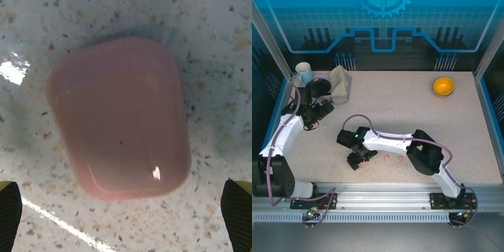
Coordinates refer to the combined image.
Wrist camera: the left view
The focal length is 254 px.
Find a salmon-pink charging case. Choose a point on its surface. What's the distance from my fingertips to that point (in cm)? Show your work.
Where the fingertips would meet: at (121, 193), depth: about 9.3 cm
Salmon-pink charging case: at (120, 116), depth: about 9.4 cm
Forward = object depth - fingertip depth = 9.4 - 9.3 = 0.1 cm
Right of the fingertips: about 0.0 cm
Down from the fingertips: about -2.8 cm
Distance = sqrt(forward^2 + right^2 + down^2) = sqrt(0.1^2 + 0.0^2 + (-2.8)^2) = 2.8 cm
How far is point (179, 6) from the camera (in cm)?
8.6
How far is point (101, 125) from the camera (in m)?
0.10
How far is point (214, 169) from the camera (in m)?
0.11
